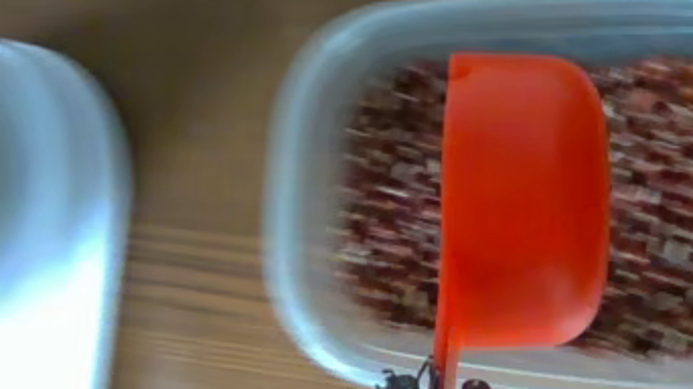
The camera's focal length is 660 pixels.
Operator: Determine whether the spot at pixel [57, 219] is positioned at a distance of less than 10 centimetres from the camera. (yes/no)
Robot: no
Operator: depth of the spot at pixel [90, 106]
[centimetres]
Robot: Depth: 32.9 centimetres.
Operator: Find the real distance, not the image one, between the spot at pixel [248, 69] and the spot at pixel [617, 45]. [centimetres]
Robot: About 18.1 centimetres.
